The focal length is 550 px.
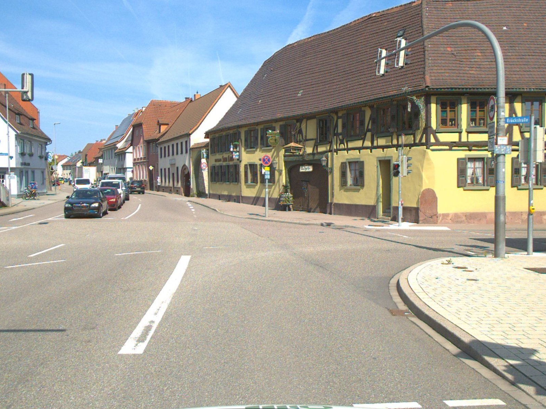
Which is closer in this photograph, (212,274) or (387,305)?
(387,305)

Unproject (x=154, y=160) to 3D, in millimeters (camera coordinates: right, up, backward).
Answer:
(-16317, 5821, -75651)

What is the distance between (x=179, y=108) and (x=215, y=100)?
67.5ft

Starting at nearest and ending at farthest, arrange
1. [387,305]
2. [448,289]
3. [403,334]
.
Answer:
[403,334] < [387,305] < [448,289]

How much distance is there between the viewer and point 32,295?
334 inches

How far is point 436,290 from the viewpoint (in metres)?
8.84

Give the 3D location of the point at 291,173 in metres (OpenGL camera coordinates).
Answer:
(1.31, 2.05, -38.64)

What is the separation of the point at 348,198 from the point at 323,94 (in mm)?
7111

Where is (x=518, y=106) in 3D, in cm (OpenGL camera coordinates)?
(1254, 476, -2845)

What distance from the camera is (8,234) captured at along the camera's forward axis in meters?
20.8

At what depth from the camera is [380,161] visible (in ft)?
101

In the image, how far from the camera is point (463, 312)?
23.5 ft

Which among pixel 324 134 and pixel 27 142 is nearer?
pixel 324 134

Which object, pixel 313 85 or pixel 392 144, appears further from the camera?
pixel 313 85

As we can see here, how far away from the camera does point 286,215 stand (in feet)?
112

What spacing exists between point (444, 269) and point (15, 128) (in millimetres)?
46651

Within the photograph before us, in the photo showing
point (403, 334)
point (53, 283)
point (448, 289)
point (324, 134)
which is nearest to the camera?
point (403, 334)

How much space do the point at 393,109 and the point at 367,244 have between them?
13258 mm

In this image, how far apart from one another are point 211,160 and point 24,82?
99.1 ft

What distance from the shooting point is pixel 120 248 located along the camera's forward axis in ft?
51.6

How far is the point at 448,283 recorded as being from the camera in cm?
956

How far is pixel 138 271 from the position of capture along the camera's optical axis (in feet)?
37.2

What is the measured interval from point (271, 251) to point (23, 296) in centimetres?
804
